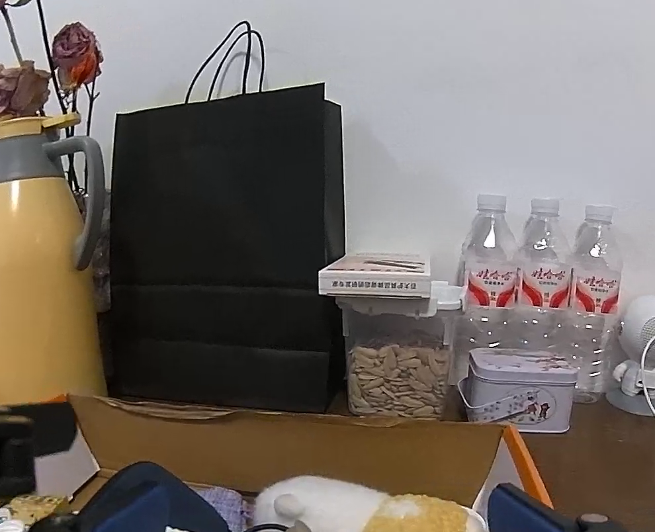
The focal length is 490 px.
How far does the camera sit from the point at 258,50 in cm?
57.2

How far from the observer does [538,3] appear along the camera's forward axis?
0.501m

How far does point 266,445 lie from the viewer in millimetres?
307

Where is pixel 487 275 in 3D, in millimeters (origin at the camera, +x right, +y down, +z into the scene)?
(167, 6, 498)

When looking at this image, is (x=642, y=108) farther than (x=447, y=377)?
Yes

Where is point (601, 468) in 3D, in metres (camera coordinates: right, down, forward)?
(0.236, 0.161, 0.346)

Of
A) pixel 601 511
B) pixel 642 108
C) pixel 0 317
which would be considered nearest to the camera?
pixel 601 511

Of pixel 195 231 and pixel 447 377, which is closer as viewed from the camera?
pixel 447 377

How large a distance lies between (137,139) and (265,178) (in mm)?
165

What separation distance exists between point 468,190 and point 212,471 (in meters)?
0.406

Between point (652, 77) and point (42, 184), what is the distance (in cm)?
68.2

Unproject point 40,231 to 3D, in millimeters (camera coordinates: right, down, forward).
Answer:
(-259, -43, 394)

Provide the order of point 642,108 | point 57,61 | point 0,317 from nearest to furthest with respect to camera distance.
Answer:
point 0,317 < point 57,61 < point 642,108

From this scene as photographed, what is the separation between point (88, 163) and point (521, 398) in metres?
0.450

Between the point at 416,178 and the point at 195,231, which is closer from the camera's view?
the point at 195,231

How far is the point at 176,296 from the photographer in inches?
19.77

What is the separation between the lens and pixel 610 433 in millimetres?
413

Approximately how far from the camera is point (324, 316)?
468 millimetres

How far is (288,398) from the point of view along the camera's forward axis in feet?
1.567

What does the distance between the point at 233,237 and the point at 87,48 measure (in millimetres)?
257

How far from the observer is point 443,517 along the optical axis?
0.661 ft

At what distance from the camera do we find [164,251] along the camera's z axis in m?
0.507

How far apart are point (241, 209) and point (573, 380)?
0.362 meters
